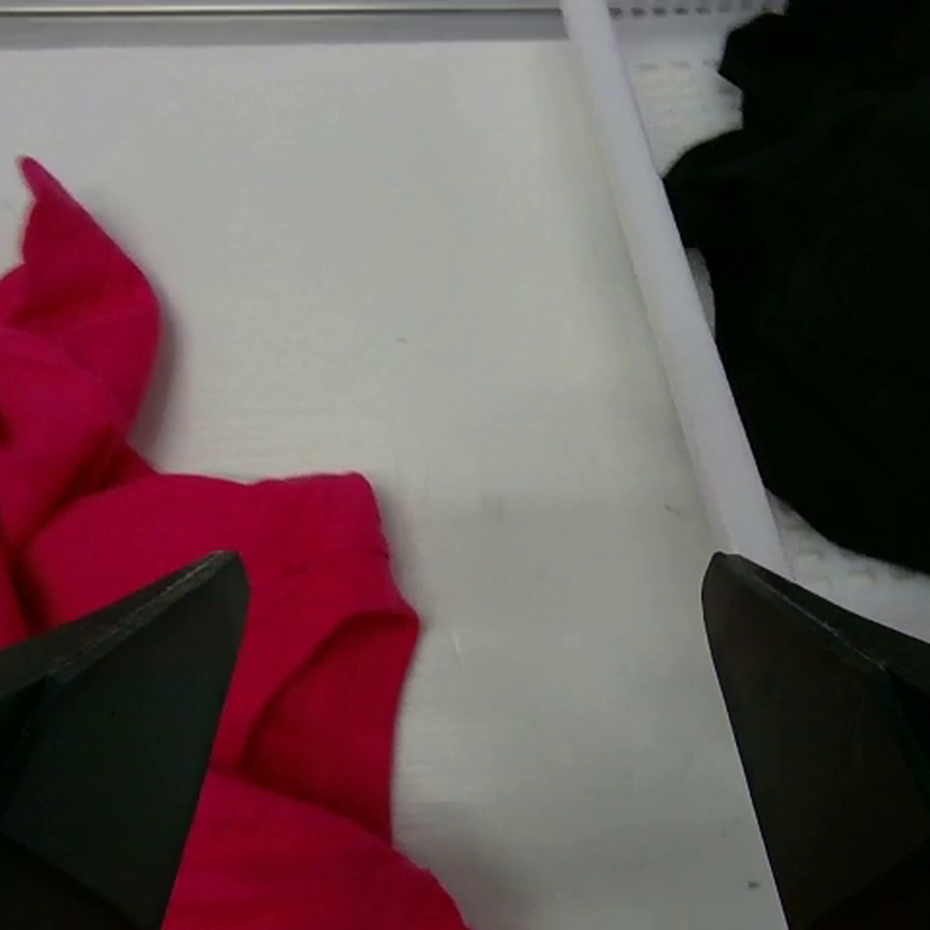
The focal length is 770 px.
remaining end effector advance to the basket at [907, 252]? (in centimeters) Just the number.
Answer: 13.5
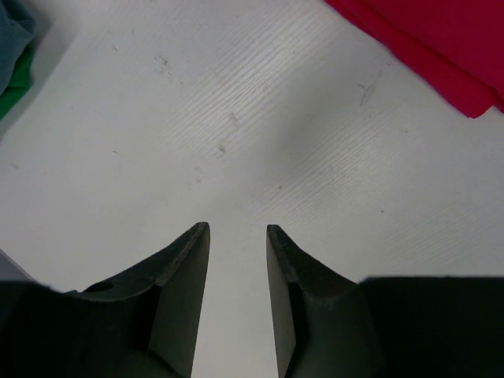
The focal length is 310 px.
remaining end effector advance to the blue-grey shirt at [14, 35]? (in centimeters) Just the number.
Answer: 13.8
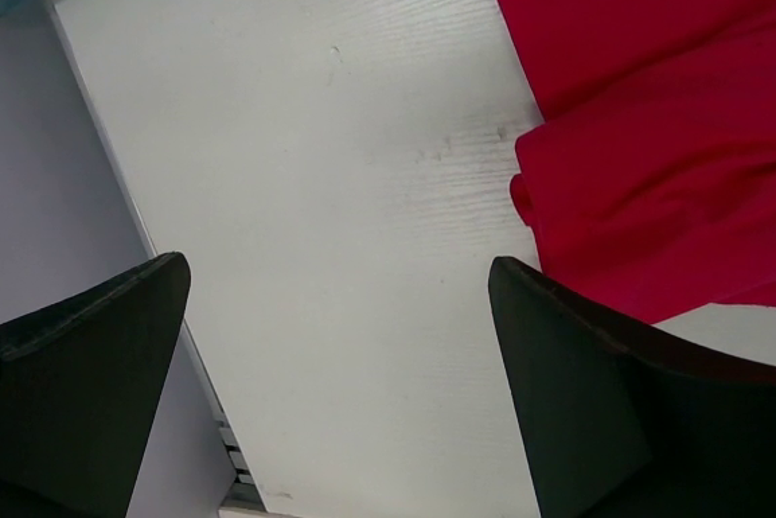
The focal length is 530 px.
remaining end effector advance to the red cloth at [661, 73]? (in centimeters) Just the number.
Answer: 11.0
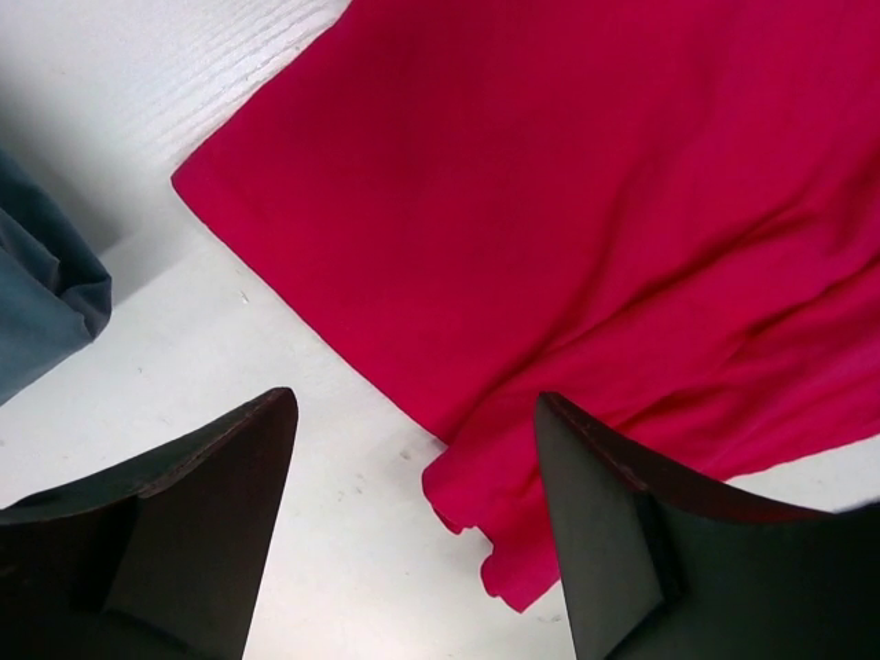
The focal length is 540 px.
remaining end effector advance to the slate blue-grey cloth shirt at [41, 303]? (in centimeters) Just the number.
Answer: 3.4
